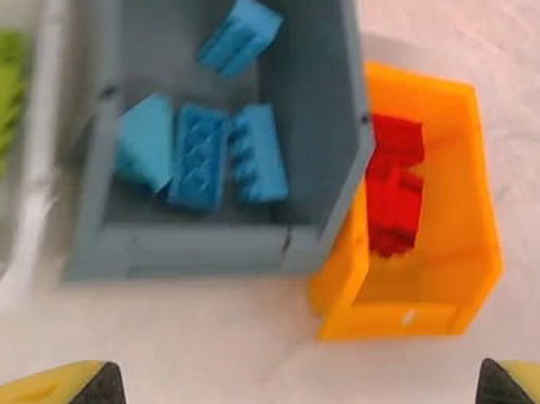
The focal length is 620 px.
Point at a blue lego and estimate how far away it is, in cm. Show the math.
Pixel: (247, 32)
Endpoints: (221, 25), (259, 53)
Span in pixels = √((259 − 221)² + (53 − 25)²) = 47 px
True span ≈ 3.0 cm
Distance from the camera = focal length × true span ÷ span in pixels = 620 × 3.0 ÷ 47 = 39.6 cm
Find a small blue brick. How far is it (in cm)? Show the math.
Pixel: (202, 128)
Endpoints: (174, 155), (224, 161)
Span in pixels = √((224 − 174)² + (161 − 155)²) = 50 px
True span ≈ 3.4 cm
Distance from the camera = focal length × true span ÷ span in pixels = 620 × 3.4 ÷ 50 = 42.2 cm
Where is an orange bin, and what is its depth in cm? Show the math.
Pixel: (425, 291)
Endpoints: (390, 335), (455, 84)
Span in pixels = √((455 − 390)² + (335 − 84)²) = 259 px
True span ≈ 18.4 cm
Distance from the camera = focal length × true span ÷ span in pixels = 620 × 18.4 ÷ 259 = 44.0 cm
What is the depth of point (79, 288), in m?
0.357
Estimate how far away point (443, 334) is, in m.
0.441
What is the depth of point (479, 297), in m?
0.425
